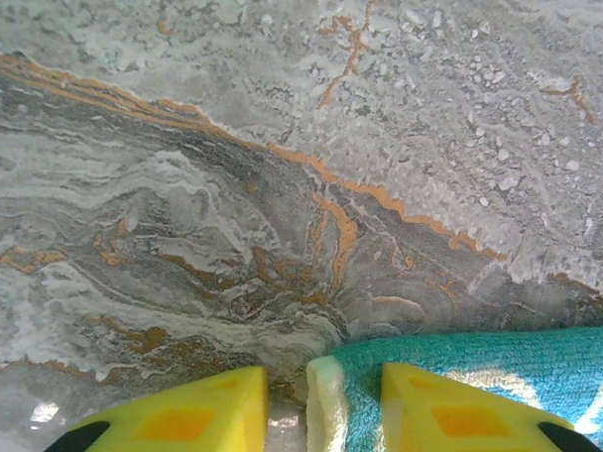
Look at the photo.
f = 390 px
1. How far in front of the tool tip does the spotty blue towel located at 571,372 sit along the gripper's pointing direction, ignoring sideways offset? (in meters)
0.011
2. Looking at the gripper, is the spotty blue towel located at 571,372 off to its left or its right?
right
